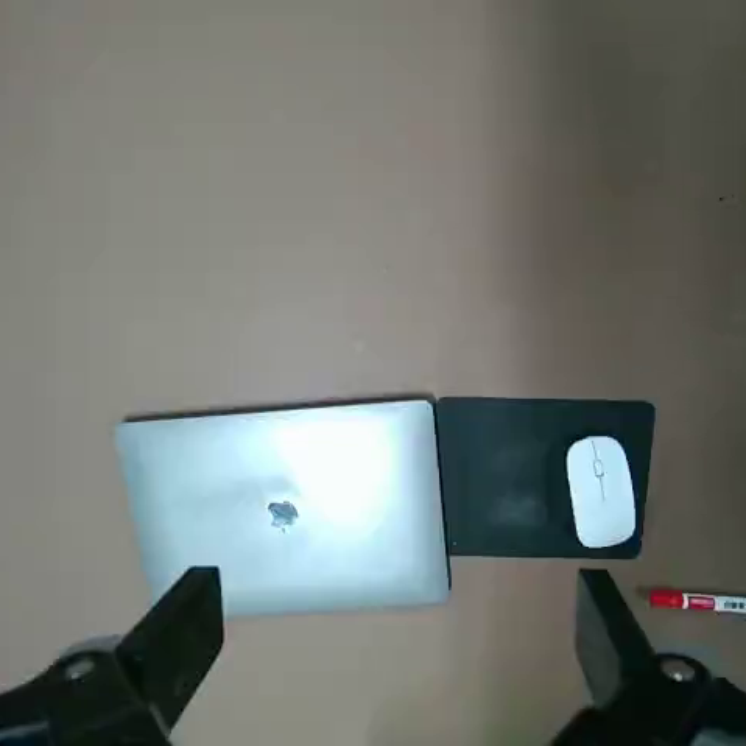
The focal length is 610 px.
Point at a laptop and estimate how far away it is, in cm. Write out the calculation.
Pixel: (313, 505)
Edge pixels: (135, 522), (440, 500)
Size in pixels = sqrt((440 - 135)**2 + (522 - 500)**2) = 306 px
Real size ~ 30.5 cm
Depth = focal length * real size / size in pixels = 610 * 30.5 / 306 = 60.8 cm
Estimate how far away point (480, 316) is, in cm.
55.8
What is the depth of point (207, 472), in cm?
58.5
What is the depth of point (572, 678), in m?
0.64
